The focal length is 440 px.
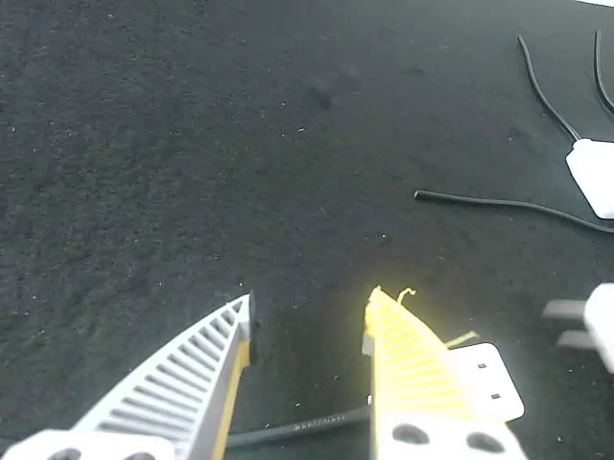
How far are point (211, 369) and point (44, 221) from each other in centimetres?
14.6

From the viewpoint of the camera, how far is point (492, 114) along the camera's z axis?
0.983ft

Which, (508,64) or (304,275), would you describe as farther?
(508,64)

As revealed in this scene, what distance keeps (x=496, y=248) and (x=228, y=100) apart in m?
0.18

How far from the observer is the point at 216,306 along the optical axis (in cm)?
19.2

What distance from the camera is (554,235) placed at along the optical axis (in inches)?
9.70

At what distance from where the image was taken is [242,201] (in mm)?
225

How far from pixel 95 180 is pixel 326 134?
0.428 ft

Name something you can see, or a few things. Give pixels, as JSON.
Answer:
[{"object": "cable", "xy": [309, 425]}]

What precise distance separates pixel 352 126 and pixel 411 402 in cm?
20.8

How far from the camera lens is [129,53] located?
275 millimetres

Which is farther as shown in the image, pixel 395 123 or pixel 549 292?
pixel 395 123

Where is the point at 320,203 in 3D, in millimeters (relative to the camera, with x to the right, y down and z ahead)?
(13, -11, 233)

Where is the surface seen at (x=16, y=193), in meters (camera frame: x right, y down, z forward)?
(-0.131, -0.015, 0.206)

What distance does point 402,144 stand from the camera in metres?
0.27

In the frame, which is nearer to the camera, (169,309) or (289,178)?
(169,309)

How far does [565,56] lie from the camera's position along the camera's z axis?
0.36 metres

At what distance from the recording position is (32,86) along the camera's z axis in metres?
0.24
